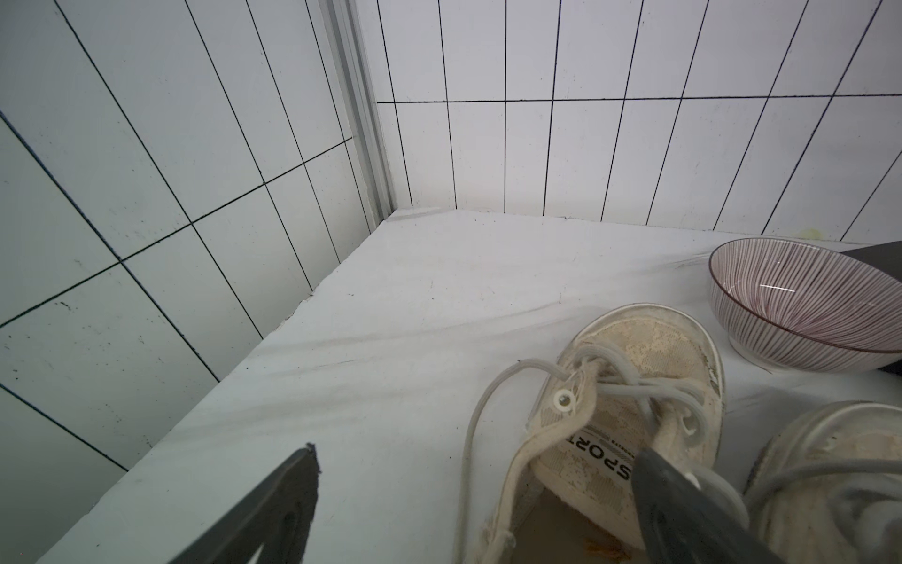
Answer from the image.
The distance separating the pink ribbed bowl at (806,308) from the fingertips is 11.6 inches.
The remaining forward travel before the fingers are even with the beige sneaker at (631,394) is 1.3 inches.
The TCP must translate sideways to align with the beige sneaker at (631,394), by 2.6 inches to the right.
